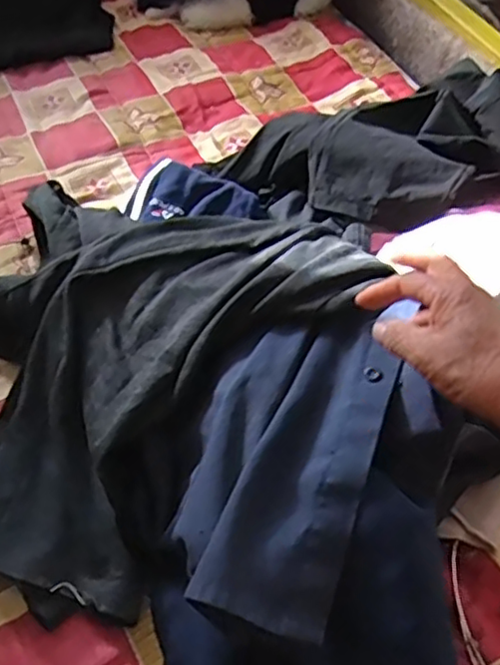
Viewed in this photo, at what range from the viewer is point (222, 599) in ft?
1.460

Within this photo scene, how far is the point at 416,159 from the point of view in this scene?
768mm

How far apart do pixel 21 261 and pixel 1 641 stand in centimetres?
41.5

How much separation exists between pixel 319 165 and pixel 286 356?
0.326 m

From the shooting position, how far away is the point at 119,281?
24.80 inches

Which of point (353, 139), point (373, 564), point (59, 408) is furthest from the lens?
point (353, 139)

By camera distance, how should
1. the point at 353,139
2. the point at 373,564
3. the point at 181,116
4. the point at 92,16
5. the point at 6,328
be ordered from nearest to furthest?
the point at 373,564 → the point at 6,328 → the point at 353,139 → the point at 181,116 → the point at 92,16

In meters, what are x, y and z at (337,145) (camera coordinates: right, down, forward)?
(0.103, -0.219, 0.768)

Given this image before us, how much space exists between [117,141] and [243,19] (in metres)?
0.363

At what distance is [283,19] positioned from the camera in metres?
1.093

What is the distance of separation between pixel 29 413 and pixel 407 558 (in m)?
0.346

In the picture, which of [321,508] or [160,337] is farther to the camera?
[160,337]

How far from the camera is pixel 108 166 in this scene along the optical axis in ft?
2.835

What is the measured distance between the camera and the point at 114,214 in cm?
71.7

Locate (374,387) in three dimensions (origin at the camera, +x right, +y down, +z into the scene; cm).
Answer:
(9.6, 4.2, 50.8)

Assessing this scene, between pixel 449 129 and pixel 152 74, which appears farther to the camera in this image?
pixel 152 74

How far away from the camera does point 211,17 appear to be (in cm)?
107.7

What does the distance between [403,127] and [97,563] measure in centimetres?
61.6

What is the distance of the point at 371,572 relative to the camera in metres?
0.471

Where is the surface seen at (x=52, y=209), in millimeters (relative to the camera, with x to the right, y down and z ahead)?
(-216, -134, 714)

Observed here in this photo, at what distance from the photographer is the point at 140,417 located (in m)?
0.546

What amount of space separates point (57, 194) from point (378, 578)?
52.1 centimetres

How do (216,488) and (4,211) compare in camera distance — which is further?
(4,211)
